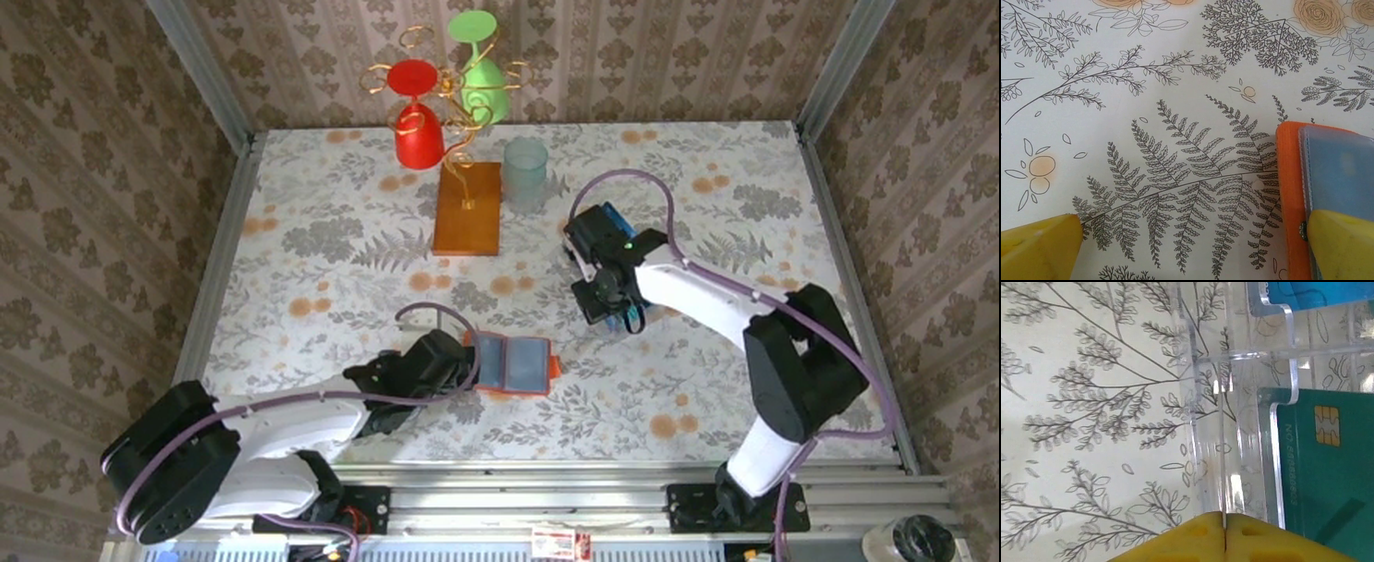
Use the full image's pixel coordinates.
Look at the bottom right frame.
Estimate the distance from the camera to the surface at 1253,474.
15.2 centimeters
For this image, determine the depth of the surface at 1066,324.
13.9 centimeters
Find the distance between the surface at 1183,528 and the camera.
8.3 centimeters
What distance is the surface at 1072,557 from the camera at?
15.9 centimeters
Measure how far the surface at 1052,451 and the surface at 1013,319 are from each other.
5.3 centimeters
If I'm looking through this camera, how far away is the surface at 1013,319?
13.8 centimeters
Estimate the camera's range to the surface at 1052,451.
15.0 centimeters
Tell me the distance from the viewpoint to the surface at 1010,429.
14.7 centimeters
